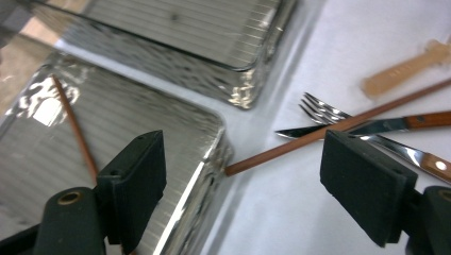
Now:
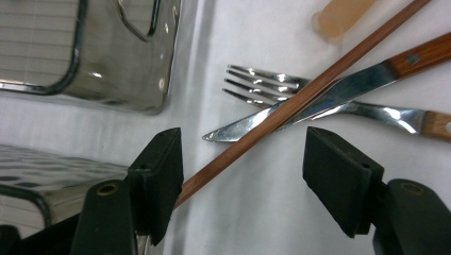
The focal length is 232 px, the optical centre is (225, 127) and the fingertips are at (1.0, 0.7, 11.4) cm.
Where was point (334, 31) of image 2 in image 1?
[374, 91]
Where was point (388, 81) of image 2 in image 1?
[403, 128]
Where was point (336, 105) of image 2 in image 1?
[366, 135]
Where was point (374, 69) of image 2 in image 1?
[395, 120]
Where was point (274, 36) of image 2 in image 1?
[334, 85]
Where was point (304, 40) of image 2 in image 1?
[353, 93]
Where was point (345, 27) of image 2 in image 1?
[381, 91]
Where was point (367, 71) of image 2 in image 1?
[390, 120]
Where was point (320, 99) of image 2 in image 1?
[356, 129]
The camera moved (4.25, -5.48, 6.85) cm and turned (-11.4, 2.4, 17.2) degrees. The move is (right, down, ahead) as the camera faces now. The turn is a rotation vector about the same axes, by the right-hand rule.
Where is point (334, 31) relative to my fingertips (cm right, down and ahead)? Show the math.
Same point in image 1: (374, 91)
Lens distortion: small
Corrected for the turn = (374, 91) rotated by (11.4, -2.4, -17.2) degrees = (346, 0)
Disparity in y = 0 - 31 = -31 px
Pixels from centre = 0 - 127 = -127 px
Depth = (focal length * move down - pixels from centre * move ahead) / disparity = (232 * (-5.48) - (-127) * 6.85) / (-31) = (-1271.36 - (-869.95)) / (-31) = -401.41 / (-31) = 12.9 cm
Right of the camera = (x - centre x) * depth / focal length = (334 - 225) * 12.9 / 232 = 6.1 cm
Down from the camera = (y - centre y) * depth / focal length = (31 - 127) * 12.9 / 232 = -5.3 cm
Offset = (right, down, depth) - fingertips = (6.1, -5.3, 12.9) - (1.0, 0.7, 11.4) = (5.1, -6.0, 1.5) cm
If I closed now, would that point be between the fingertips? no
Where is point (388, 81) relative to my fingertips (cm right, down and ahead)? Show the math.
Same point in image 1: (403, 128)
Lens distortion: small
Corrected for the turn = (403, 128) rotated by (11.4, -2.4, -17.2) degrees = (381, 30)
Disparity in y = 30 - 81 = -51 px
Pixels from centre = 30 - 127 = -97 px
Depth = (focal length * move down - pixels from centre * move ahead) / disparity = (232 * (-5.48) - (-97) * 6.85) / (-51) = (-1271.36 - (-664.45)) / (-51) = -606.91 / (-51) = 11.9 cm
Right of the camera = (x - centre x) * depth / focal length = (388 - 225) * 11.9 / 232 = 8.4 cm
Down from the camera = (y - centre y) * depth / focal length = (81 - 127) * 11.9 / 232 = -2.4 cm
Offset = (right, down, depth) - fingertips = (8.4, -2.4, 11.9) - (1.0, 0.7, 11.4) = (7.4, -3.1, 0.5) cm
If I closed now, would that point be between the fingertips? no
